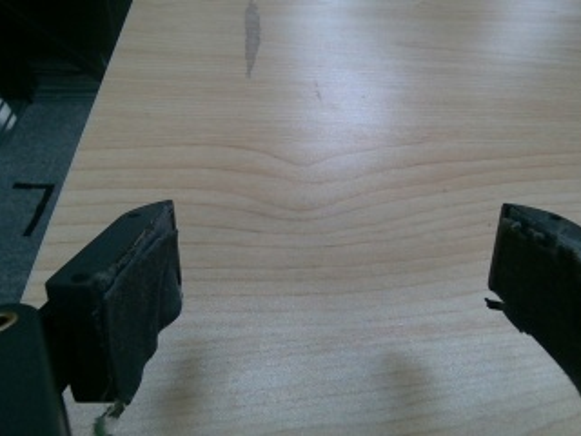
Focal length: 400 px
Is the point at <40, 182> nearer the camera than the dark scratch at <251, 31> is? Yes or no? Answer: no
